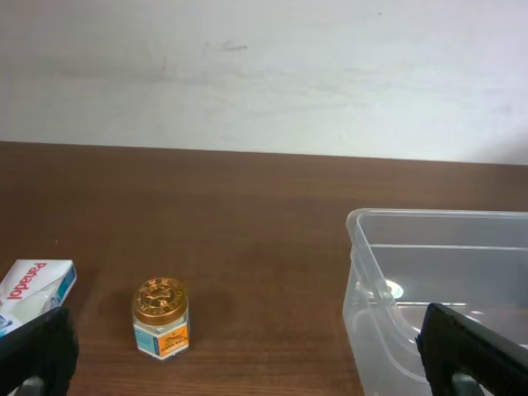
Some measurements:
Which vertical edge of the frame is the closest one to the container near 508,265, left or right?

right

Before grasping, the arm should get the gold lid into the image centre. Should the camera yaw right or left?

left

